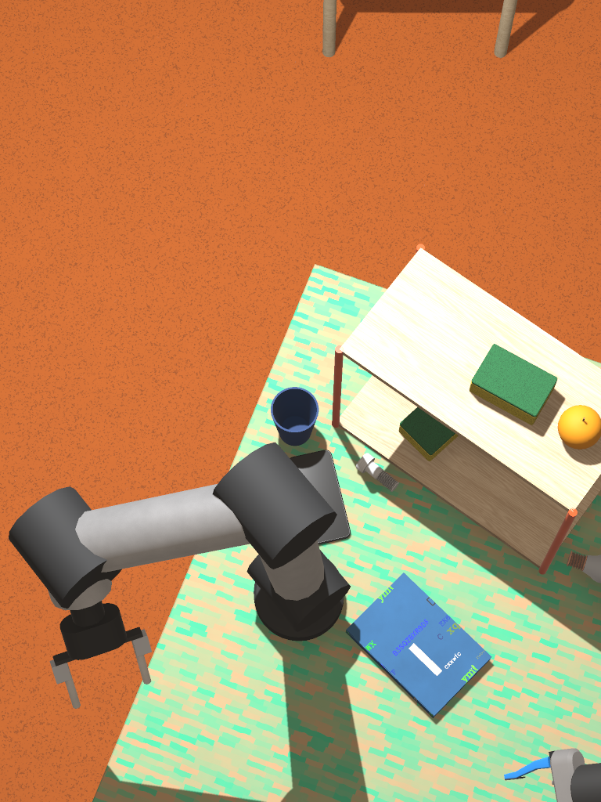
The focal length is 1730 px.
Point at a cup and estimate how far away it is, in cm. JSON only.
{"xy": [294, 414], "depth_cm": 276.9}
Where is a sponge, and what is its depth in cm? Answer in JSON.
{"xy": [512, 384], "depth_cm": 240.4}
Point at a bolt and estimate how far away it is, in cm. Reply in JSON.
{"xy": [376, 471], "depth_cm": 272.0}
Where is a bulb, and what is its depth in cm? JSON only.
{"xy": [586, 565], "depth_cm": 265.8}
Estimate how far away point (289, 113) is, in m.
3.777
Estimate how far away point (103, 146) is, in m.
3.750
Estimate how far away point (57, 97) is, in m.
3.792
